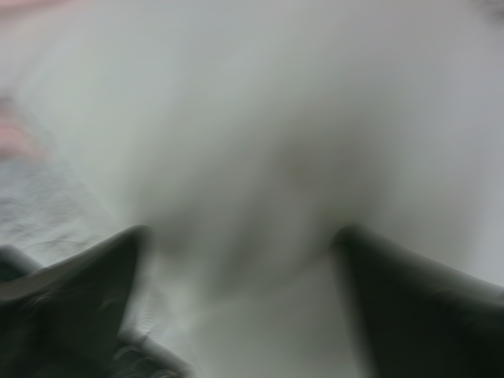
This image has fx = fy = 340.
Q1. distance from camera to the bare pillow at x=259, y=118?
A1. around 16 centimeters

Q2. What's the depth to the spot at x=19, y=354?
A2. around 7 centimeters

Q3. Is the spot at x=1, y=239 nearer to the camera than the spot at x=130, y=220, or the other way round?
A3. the spot at x=130, y=220

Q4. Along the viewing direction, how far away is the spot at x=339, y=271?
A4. around 16 centimeters

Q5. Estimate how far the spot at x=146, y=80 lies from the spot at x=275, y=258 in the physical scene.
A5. around 10 centimeters

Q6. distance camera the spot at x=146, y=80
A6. around 16 centimeters

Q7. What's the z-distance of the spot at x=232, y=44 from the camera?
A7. around 16 centimeters

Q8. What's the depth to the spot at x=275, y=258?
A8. around 15 centimeters

